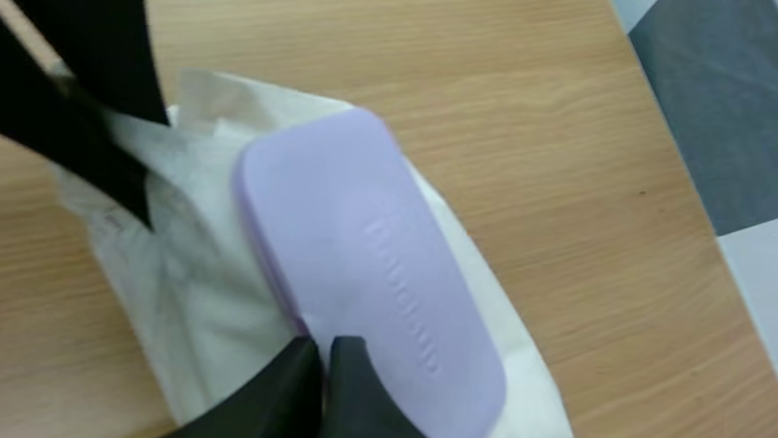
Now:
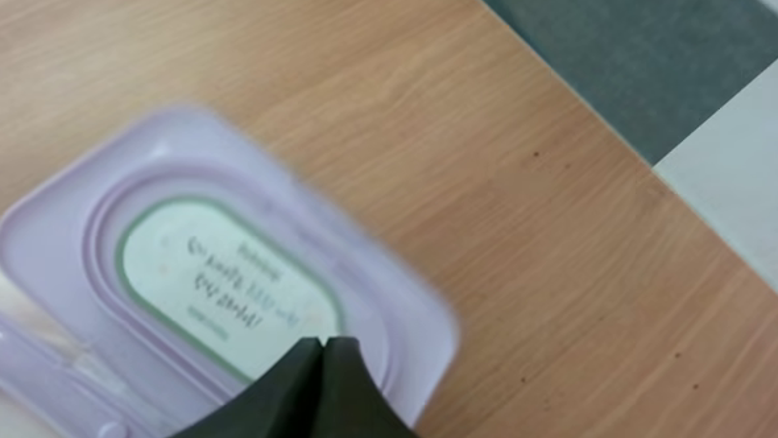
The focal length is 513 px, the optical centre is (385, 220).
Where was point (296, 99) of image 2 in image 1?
[488, 77]
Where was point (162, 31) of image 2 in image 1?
out of view
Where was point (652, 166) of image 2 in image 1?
[717, 236]
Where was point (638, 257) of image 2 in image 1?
[688, 296]
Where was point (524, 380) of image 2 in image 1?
[589, 346]
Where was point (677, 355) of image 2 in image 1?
[692, 373]
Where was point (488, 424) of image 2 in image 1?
[559, 365]
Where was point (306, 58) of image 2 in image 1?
[503, 48]
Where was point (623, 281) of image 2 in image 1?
[673, 308]
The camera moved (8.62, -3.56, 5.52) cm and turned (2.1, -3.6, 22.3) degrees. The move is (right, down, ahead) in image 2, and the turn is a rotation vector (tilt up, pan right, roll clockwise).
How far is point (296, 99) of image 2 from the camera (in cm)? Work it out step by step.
In image 1: (488, 77)
Lens distortion: small
With the camera's turn undone = (488, 77) rotated by (-2.1, 3.6, -22.3) degrees = (461, 61)
Disparity in x = 461 - 296 = 165 px
Pixels from centre = 461 - 385 = 76 px
Depth = (focal length * move right - pixels from centre * move ahead) / disparity = (513 * 8.62 - 76 * 5.52) / 165 = (4422.06 - 419.52) / 165 = 4002.54 / 165 = 24.3 cm
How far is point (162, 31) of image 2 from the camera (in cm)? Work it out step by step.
In image 1: out of view, so can't triangulate
Depth ~ 24.9 cm
